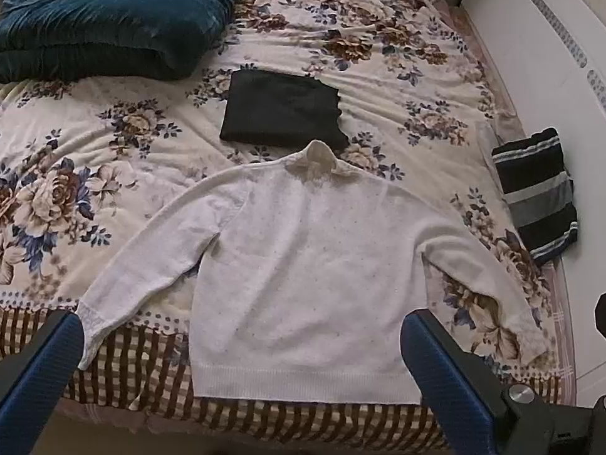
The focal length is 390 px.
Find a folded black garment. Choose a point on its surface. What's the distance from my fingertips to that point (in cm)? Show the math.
Where the fingertips would meet: pixel (245, 295), depth ≈ 13.1 cm
Folded black garment: pixel (282, 108), depth ≈ 99.8 cm
Ahead = object depth − fingertip depth = 99.8 − 13.1 = 86.7 cm
Right of the fingertips ≈ 9.7 cm
Down from the fingertips ≈ -26.2 cm
Distance = √(ahead² + right² + down²) = √(86.7² + 9.7² + (-26.2)²) = 91.1 cm
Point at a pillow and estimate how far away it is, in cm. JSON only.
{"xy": [113, 5], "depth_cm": 95.1}
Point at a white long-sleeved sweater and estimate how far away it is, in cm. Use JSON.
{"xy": [301, 269], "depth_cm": 76.0}
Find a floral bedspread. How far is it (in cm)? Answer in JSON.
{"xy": [87, 181], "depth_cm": 86.2}
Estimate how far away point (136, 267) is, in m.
0.741
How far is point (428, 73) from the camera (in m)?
1.114
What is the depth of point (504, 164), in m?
0.862
